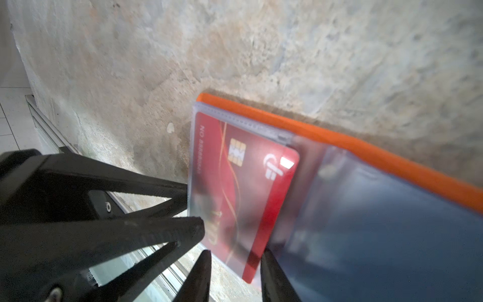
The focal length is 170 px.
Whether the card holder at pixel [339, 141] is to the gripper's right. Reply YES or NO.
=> YES
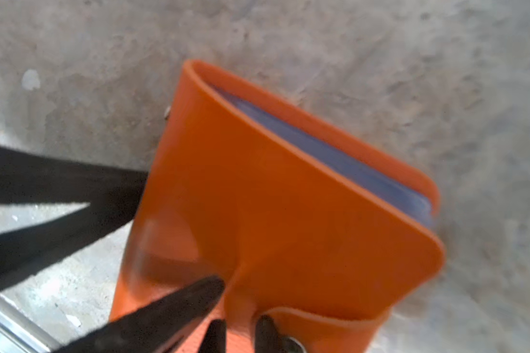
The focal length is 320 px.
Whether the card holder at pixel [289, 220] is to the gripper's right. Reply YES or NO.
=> YES
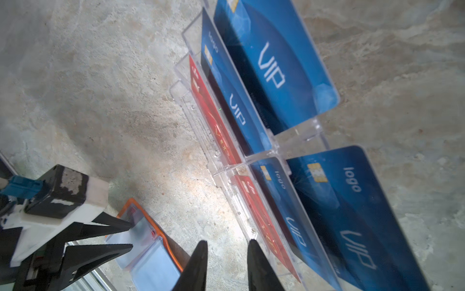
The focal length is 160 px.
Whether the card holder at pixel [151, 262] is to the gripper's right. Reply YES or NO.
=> NO
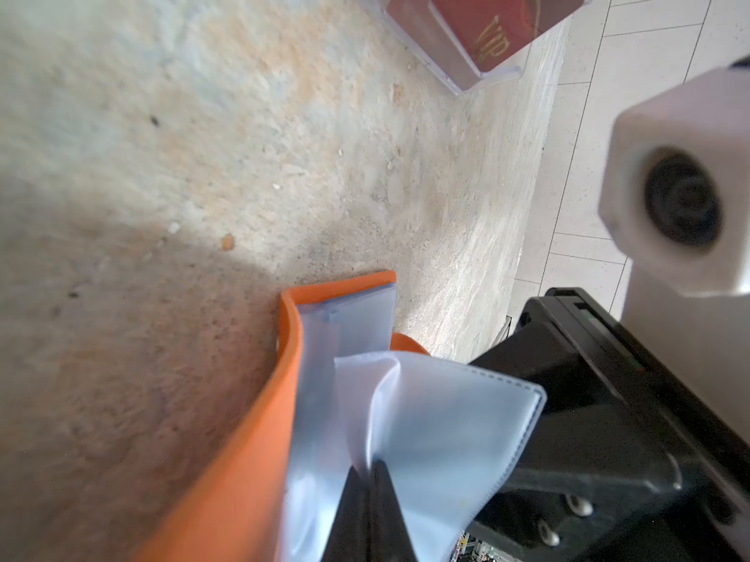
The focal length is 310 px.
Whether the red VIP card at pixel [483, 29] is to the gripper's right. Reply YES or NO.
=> YES
